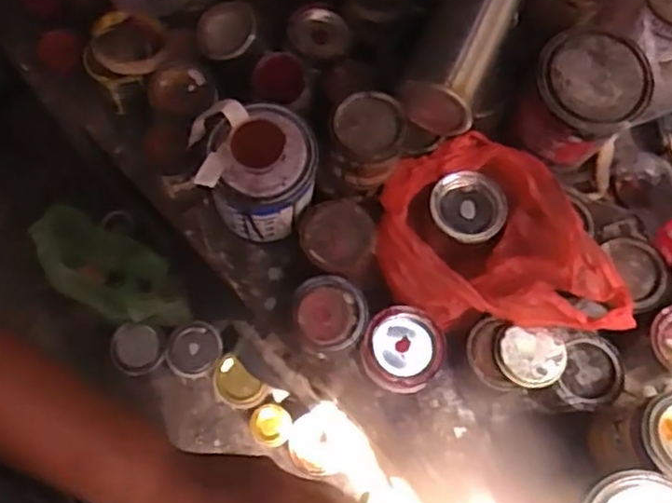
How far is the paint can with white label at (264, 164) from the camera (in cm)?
67.0
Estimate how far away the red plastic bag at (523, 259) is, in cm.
64.7
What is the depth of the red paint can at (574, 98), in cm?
68.7
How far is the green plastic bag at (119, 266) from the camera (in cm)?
128.7
